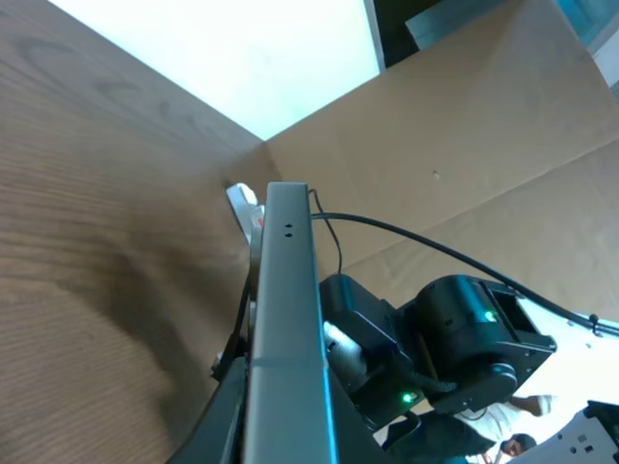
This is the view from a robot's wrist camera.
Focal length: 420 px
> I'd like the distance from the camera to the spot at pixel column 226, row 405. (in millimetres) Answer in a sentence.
In this image, the depth of the spot at pixel column 226, row 405 is roughly 71 mm.
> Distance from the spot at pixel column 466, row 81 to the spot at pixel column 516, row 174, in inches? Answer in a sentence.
The actual distance between the spot at pixel column 516, row 174 and the spot at pixel column 466, row 81 is close to 9.5 in.
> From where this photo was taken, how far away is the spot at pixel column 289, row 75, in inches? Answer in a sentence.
Measured from the camera, the spot at pixel column 289, row 75 is 35.2 in away.
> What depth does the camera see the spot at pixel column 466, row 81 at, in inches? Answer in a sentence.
The distance from the camera to the spot at pixel column 466, row 81 is 38.2 in.
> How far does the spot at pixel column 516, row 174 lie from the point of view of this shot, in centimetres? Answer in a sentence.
Along the camera's viewing axis, the spot at pixel column 516, row 174 is 92.3 cm out.
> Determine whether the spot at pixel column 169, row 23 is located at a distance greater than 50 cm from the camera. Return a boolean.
true
